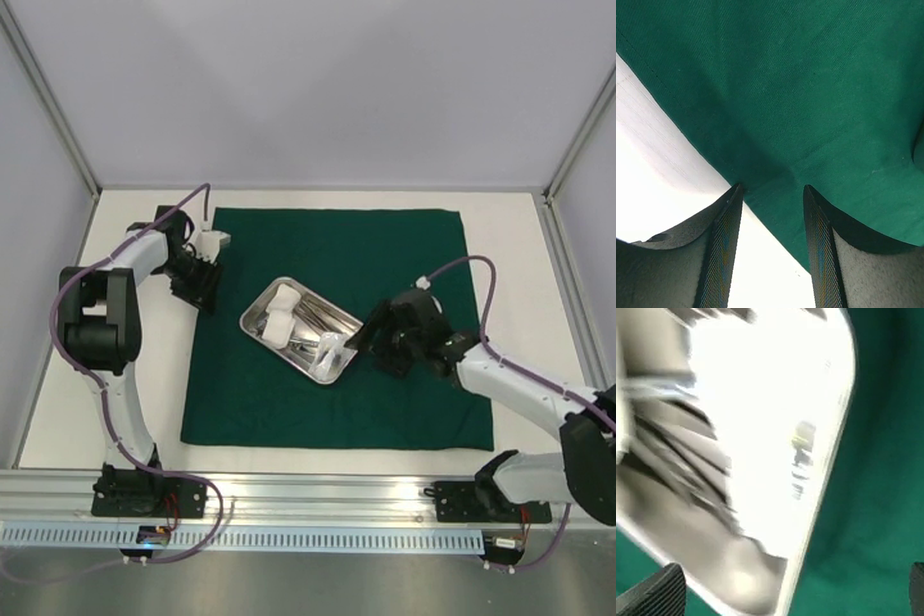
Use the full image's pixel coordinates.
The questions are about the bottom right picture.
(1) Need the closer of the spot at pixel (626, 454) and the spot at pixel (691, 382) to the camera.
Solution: the spot at pixel (691, 382)
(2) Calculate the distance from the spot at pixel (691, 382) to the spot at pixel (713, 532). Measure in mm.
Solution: roughly 82 mm
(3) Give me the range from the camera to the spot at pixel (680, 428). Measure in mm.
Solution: roughly 266 mm
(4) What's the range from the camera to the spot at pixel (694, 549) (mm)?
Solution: roughly 270 mm
